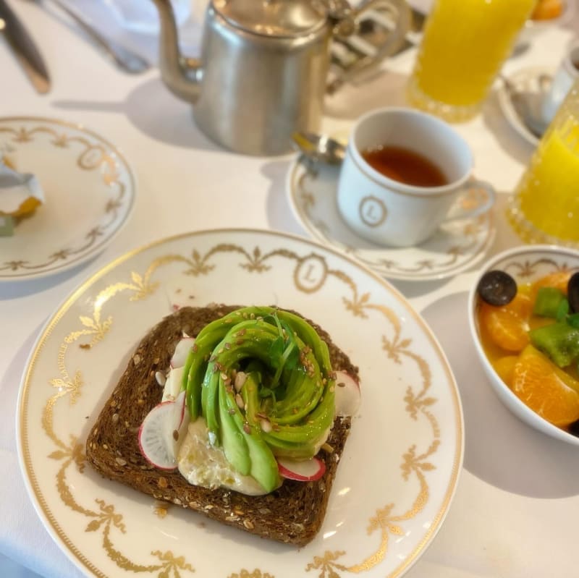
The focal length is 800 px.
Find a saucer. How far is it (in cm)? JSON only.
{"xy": [377, 257], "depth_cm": 52.7}
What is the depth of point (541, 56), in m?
0.73
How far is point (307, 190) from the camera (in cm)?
56.0
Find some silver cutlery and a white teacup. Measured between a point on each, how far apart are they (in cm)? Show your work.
Silver cutlery: at (530, 103), depth ≈ 66.4 cm
White teacup: at (399, 199), depth ≈ 50.4 cm
Difference in the image plane ≈ 16.2 cm
Depth difference = 66.4 - 50.4 = 16.0 cm
Total distance = √(difference in the image plane² + depth difference²) = √(16.2² + 16.0²) = 22.8 cm
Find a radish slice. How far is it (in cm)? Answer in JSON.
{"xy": [163, 432], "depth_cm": 41.2}
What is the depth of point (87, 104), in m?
0.60
